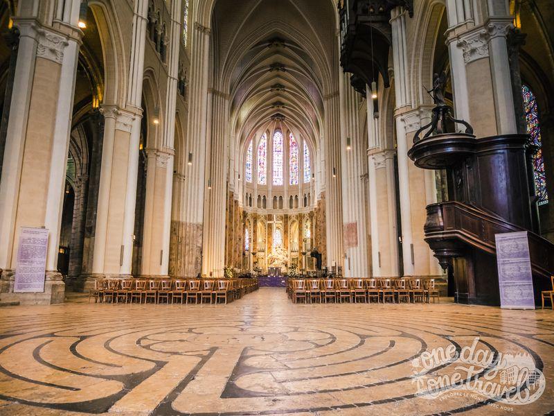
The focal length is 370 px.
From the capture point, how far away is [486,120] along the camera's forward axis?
29.1ft

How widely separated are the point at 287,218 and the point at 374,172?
34.2 meters

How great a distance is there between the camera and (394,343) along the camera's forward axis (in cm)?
379

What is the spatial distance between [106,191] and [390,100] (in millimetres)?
12577

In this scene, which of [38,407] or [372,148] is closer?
[38,407]

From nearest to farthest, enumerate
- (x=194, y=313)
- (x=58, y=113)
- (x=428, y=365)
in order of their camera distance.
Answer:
(x=428, y=365) < (x=194, y=313) < (x=58, y=113)

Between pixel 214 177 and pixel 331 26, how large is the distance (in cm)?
1528

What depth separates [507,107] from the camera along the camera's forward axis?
8641 mm

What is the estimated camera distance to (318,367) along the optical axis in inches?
110

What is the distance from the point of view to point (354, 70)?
53.8 ft

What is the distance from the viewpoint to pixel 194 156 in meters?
21.2

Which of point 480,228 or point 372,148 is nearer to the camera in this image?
point 480,228

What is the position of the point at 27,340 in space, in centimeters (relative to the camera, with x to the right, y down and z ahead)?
(-264, 140, 388)

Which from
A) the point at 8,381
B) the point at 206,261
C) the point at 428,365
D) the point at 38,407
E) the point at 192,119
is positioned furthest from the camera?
the point at 206,261

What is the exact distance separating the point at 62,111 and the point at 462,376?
992cm

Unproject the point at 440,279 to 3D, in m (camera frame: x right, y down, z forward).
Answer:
(5.39, 2.33, 12.05)

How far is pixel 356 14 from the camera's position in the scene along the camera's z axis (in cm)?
1337

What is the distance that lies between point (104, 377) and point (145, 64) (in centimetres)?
1450

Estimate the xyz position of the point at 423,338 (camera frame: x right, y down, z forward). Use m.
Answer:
(1.65, 1.46, 4.12)

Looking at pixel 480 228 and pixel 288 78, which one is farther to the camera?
pixel 288 78

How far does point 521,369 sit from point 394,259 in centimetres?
1320

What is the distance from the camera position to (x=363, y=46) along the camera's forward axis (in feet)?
49.4

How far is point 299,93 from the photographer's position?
139 ft
